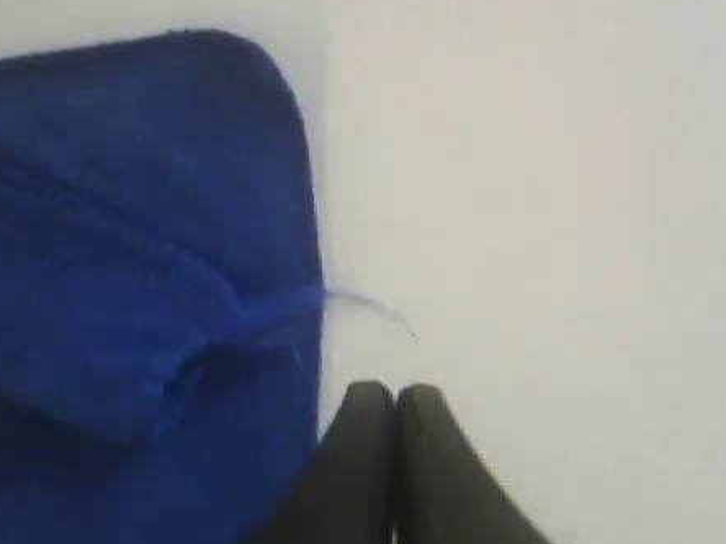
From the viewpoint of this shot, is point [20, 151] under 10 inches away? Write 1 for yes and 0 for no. 1
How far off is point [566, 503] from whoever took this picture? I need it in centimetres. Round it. approx. 20 centimetres
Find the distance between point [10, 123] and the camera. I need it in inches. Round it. approx. 9 inches
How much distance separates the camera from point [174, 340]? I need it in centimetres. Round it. approx. 21 centimetres
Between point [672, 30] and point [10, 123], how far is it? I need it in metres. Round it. approx. 0.17 metres
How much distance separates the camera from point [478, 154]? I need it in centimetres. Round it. approx. 20 centimetres
